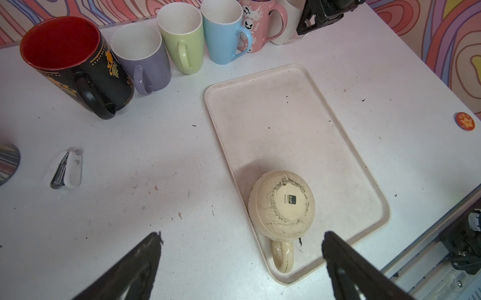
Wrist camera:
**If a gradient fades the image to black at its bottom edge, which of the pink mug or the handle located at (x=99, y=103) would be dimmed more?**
The handle

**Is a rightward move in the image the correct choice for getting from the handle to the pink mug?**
Yes

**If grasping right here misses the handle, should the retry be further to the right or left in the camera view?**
Left

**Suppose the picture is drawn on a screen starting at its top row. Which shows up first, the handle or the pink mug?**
The pink mug

